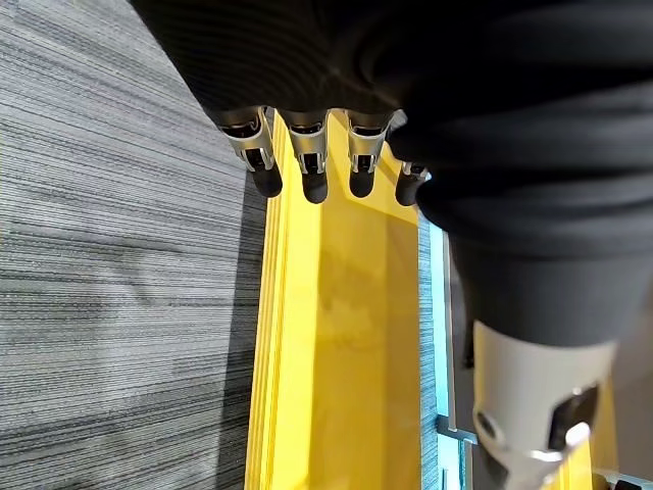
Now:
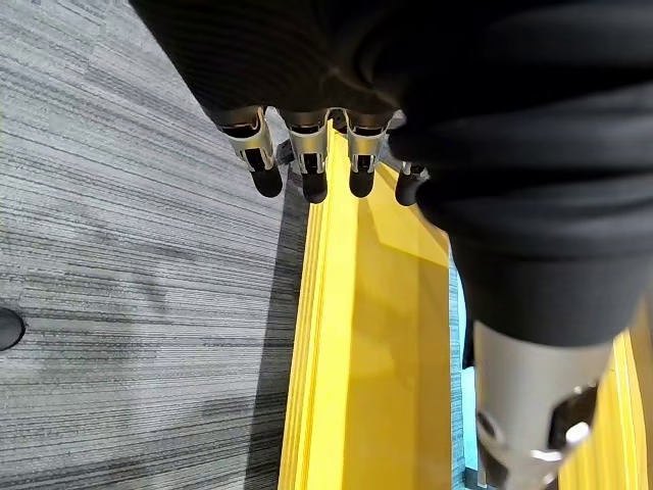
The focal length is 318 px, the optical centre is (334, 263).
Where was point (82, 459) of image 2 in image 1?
[47, 417]
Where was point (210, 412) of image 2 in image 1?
[180, 370]
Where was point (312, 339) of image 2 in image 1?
[277, 293]
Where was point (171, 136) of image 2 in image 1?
[118, 86]
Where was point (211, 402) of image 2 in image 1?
[181, 360]
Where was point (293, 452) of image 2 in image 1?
[262, 400]
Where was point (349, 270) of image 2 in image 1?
[314, 225]
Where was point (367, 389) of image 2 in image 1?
[335, 340]
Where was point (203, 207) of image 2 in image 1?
[159, 164]
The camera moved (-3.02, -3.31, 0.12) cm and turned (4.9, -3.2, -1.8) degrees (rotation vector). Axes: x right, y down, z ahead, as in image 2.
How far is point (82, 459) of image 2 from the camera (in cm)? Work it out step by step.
In image 1: (47, 417)
Lens distortion: small
Without the rotation = (47, 417) rotated by (-4.9, 3.2, 1.8) degrees = (61, 435)
Shift in y = 435 - 459 = -24 px
Pixels from centre = 435 - 263 = 172 px
Depth = (focal length * move down - pixels from centre * move ahead) / shift = (318 * (-3.31) - 172 * 0.12) / (-24) = (-1052.58 - 20.64) / (-24) = -1073.22 / (-24) = 44.7 cm
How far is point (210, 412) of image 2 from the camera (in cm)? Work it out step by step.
In image 1: (180, 370)
Lens distortion: small
Without the rotation = (180, 370) rotated by (-4.9, 3.2, 1.8) degrees = (193, 393)
Shift in y = 393 - 412 = -19 px
Pixels from centre = 393 - 263 = 130 px
Depth = (focal length * move down - pixels from centre * move ahead) / shift = (318 * (-3.31) - 130 * 0.12) / (-19) = (-1052.58 - 15.6) / (-19) = -1068.18 / (-19) = 56.2 cm
